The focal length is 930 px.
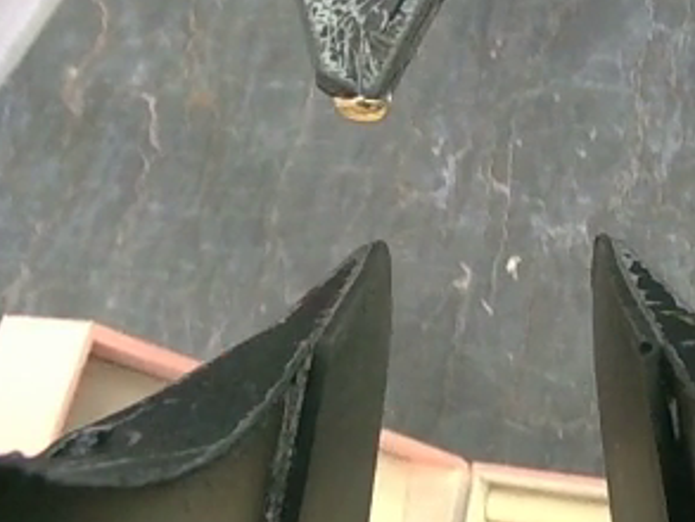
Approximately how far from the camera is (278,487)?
0.253ft

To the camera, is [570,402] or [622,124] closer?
[570,402]

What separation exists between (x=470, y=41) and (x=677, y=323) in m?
0.40

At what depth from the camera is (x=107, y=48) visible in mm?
579

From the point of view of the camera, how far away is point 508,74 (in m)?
0.47

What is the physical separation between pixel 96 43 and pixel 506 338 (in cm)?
32.3

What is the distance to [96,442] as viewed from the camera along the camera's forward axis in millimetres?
81

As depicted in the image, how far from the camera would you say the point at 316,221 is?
0.48m

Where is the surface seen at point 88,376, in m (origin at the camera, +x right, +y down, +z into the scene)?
(-0.052, 0.023, 0.205)

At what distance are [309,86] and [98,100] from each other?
5.30 inches

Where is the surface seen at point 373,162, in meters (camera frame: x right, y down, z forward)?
(0.014, -0.051, 0.481)

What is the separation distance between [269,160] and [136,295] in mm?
96

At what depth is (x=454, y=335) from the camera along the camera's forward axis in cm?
43.3

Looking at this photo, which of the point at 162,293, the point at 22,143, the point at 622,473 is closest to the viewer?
the point at 622,473

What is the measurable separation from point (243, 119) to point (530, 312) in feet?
0.65

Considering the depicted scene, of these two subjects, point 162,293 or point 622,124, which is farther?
point 162,293

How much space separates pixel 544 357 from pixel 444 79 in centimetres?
15.8

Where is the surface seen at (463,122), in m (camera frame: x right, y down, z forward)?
(0.059, -0.071, 0.469)

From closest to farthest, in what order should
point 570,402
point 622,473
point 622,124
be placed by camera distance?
1. point 622,473
2. point 570,402
3. point 622,124

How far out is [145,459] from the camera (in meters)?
0.07

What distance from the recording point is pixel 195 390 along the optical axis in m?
0.09

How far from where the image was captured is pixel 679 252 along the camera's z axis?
40.4 centimetres

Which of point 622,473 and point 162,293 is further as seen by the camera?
point 162,293
